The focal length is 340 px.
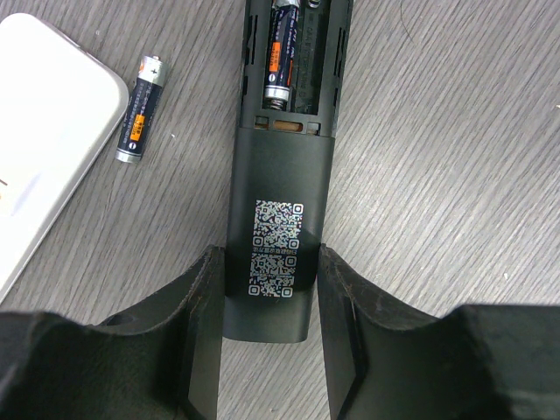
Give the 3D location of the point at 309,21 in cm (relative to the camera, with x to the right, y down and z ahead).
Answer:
(1.1, -7.1, 12.7)

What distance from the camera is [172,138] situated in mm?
144

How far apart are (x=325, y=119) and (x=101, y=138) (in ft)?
0.286

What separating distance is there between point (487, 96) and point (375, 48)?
0.169 feet

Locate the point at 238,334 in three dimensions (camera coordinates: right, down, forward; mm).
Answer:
(-18, 52, 144)

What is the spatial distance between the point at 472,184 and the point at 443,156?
0.019 meters

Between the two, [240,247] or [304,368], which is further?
[304,368]

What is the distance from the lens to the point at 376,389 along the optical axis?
66 mm

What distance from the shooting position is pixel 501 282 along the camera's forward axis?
0.526 ft

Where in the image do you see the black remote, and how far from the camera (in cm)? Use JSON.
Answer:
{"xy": [280, 175], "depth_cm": 13.3}

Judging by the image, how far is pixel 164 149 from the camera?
145mm

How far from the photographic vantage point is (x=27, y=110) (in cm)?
12.3

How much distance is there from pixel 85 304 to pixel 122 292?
0.76 inches

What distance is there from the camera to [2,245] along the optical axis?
0.135m

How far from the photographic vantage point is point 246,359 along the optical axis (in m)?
0.167

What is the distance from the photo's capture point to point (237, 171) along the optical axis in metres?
0.134

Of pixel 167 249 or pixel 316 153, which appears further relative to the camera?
pixel 167 249

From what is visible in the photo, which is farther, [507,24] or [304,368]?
[304,368]
